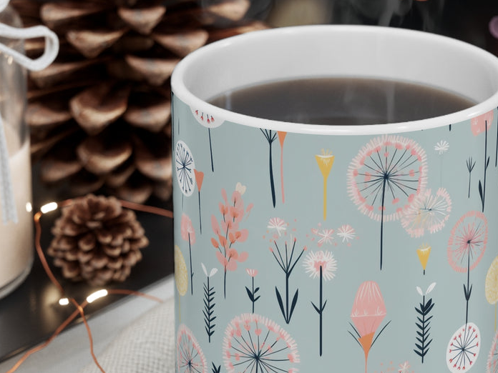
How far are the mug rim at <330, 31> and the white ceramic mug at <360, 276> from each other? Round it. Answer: 0.08 m
